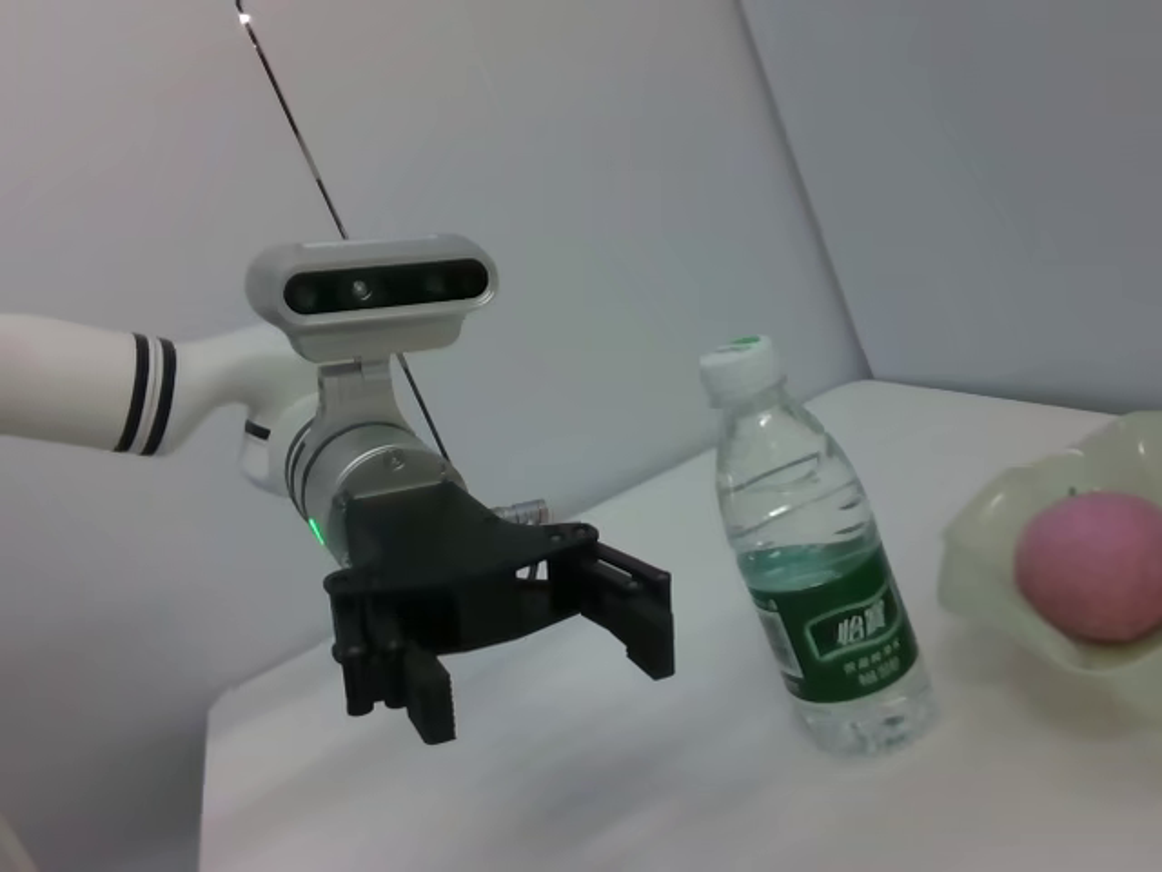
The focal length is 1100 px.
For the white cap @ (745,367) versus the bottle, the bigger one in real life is the bottle.
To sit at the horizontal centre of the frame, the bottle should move left.
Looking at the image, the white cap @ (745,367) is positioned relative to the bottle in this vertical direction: up.
